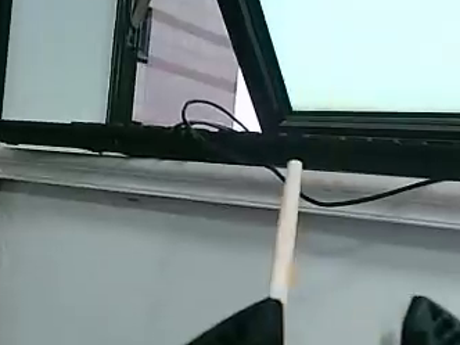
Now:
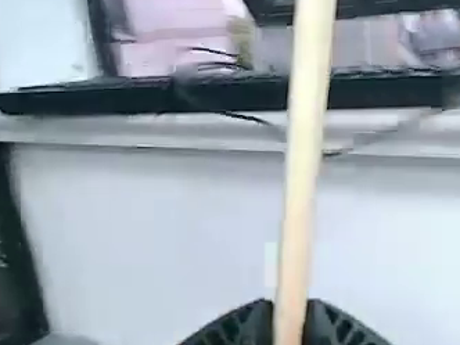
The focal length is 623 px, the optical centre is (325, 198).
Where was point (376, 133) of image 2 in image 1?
[381, 193]
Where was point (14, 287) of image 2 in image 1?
out of view
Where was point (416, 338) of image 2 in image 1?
out of view
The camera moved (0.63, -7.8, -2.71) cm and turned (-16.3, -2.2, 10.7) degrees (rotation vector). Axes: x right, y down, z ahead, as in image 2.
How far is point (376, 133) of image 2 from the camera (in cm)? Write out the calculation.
In image 1: (381, 193)
Lens distortion: small
Corrected for the turn = (381, 193) rotated by (16.3, 2.2, -10.7) degrees = (389, -2)
Disparity in y = -2 − 133 = -135 px
Pixels from centre = -2 − 198 = -200 px
Depth = (focal length × move down − pixels from centre × move ahead) / disparity = (623 × (-7.8) − (-200) × (-2.71)) / (-135) = (-4859.4 − 542) / (-135) = -5401.4 / (-135) = 40.0 cm
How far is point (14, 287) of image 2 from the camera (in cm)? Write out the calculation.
In image 1: out of view, so can't triangulate
Estimated depth ≈ 68.7 cm
